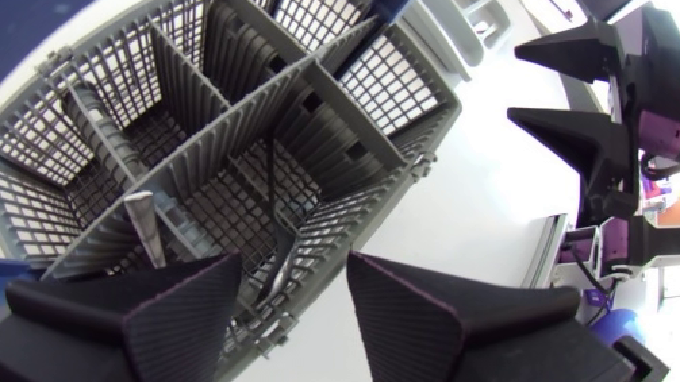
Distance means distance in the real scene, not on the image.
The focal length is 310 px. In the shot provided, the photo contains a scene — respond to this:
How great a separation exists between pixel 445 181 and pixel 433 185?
20mm

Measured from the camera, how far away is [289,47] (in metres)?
0.150

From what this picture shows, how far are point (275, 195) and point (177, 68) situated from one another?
0.390ft

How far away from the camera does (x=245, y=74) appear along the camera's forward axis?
176mm

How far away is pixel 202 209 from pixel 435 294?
0.601 feet

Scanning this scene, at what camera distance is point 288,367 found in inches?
8.38

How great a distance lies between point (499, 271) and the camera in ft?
1.105

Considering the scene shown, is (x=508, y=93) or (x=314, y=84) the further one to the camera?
(x=508, y=93)

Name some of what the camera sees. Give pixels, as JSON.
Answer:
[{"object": "basket", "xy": [407, 87]}]

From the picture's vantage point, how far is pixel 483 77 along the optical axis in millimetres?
398

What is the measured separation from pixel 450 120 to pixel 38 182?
0.256 meters

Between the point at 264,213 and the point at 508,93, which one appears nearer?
the point at 264,213

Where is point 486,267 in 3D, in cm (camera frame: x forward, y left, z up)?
(32.5, -17.4, -9.0)

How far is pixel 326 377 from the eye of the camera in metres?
0.224

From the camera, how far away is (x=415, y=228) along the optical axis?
287 millimetres

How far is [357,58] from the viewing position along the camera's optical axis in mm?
177

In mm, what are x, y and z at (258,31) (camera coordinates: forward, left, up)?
(152, 43, 90)

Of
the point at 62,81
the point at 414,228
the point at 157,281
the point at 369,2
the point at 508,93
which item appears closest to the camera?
the point at 157,281
